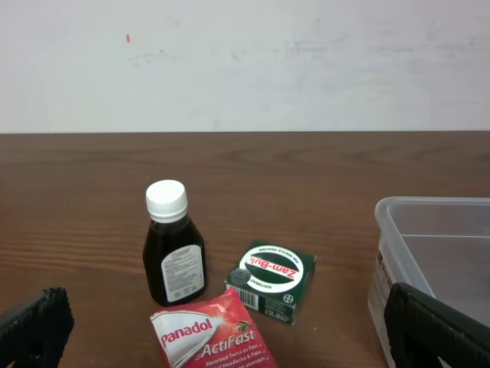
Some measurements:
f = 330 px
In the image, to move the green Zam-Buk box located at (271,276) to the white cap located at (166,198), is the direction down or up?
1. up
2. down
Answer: 1.
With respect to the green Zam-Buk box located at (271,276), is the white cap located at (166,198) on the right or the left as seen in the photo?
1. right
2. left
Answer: 2.
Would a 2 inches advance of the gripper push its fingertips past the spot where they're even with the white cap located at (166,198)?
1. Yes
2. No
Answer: 2.
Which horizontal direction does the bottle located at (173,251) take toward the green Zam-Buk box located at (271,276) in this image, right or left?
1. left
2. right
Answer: 2.
